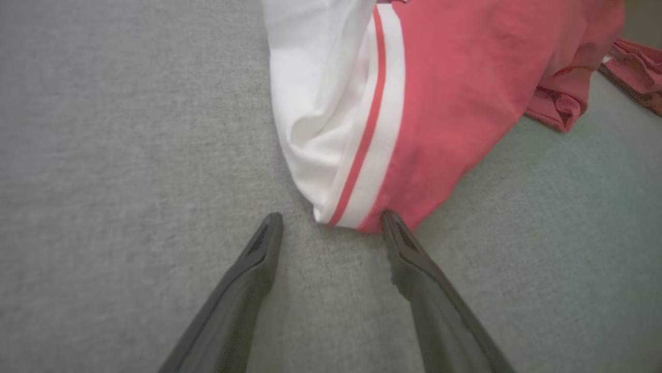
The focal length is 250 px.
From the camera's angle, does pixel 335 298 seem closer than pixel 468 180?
Yes

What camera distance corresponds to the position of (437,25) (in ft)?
0.388

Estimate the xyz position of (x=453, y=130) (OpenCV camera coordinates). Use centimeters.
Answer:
(5.3, -2.9, 10.8)

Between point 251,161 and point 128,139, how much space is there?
1.96 inches

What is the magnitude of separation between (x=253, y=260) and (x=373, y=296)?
49mm

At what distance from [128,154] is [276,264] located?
0.075 meters

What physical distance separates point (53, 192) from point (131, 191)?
26 mm

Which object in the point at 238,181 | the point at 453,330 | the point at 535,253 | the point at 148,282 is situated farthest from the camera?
the point at 535,253

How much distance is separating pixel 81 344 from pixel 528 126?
262 mm

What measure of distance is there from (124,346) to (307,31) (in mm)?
140

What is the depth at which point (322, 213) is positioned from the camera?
0.099 m

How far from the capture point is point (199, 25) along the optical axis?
152 mm

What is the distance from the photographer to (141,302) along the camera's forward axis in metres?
0.077

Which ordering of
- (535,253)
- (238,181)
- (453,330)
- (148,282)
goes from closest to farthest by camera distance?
(453,330) → (148,282) → (238,181) → (535,253)

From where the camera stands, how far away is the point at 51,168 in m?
0.088

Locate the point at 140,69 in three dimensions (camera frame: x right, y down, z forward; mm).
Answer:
(-95, -64, 122)

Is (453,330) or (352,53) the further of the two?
(352,53)

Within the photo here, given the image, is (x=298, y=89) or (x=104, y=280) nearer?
(x=104, y=280)

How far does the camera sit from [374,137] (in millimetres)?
96

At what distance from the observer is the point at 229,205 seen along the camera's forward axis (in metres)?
0.099

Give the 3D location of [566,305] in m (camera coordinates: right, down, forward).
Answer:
(0.118, 0.054, 0.121)

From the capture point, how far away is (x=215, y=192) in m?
0.099

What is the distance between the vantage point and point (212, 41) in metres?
0.146
